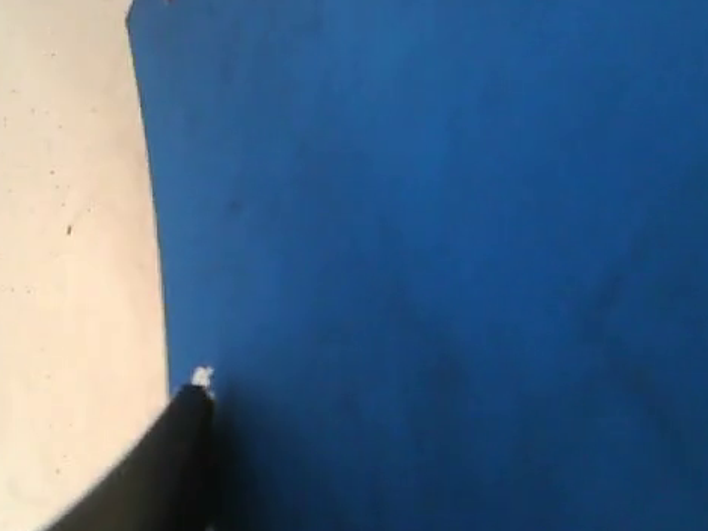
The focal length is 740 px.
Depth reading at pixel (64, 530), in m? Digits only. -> 0.074
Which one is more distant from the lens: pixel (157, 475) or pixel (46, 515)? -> pixel (46, 515)
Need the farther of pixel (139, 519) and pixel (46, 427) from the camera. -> pixel (46, 427)
